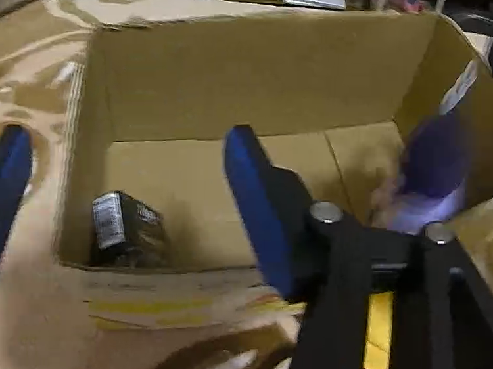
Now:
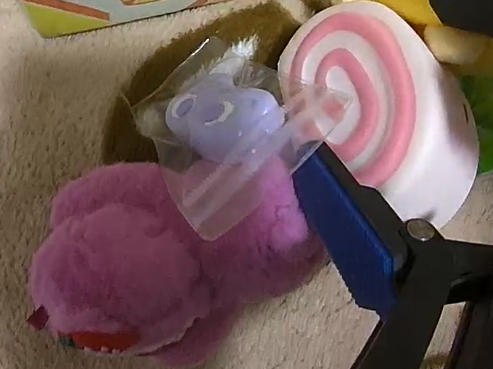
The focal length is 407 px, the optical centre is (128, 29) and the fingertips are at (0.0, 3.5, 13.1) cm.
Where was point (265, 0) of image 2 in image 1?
[270, 323]
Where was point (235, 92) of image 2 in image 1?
out of view
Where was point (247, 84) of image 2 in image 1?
out of view
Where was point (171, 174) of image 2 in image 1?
out of view
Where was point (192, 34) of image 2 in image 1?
[207, 343]
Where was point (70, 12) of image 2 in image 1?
[122, 324]
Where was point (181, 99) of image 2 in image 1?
out of view
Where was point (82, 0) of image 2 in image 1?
[132, 321]
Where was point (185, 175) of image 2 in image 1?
out of view
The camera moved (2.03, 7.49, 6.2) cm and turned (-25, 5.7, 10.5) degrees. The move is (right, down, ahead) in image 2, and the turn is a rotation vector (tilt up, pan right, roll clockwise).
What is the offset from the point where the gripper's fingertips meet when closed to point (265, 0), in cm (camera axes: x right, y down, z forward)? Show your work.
In image 1: (270, 323)
Lens distortion: too large to triangulate
Estimated depth ≈ 17.4 cm
Right of the camera ≈ 6.1 cm
Down from the camera ≈ -1.3 cm
Offset = (right, down, depth) - fingertips = (6.1, -1.3, 17.4) - (0.0, 3.5, 13.1) = (6.1, -4.8, 4.3) cm
Between the fingers? no
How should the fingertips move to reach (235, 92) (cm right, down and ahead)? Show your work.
In image 1: out of view, so can't triangulate
Estimated depth ≈ 13.1 cm
Right of the camera ≈ 3.6 cm
Down from the camera ≈ 2.1 cm
Offset = (right, down, depth) - fingertips = (3.6, 2.1, 13.1) - (0.0, 3.5, 13.1) = (3.6, -1.4, 0.0) cm
Between the fingers? maybe
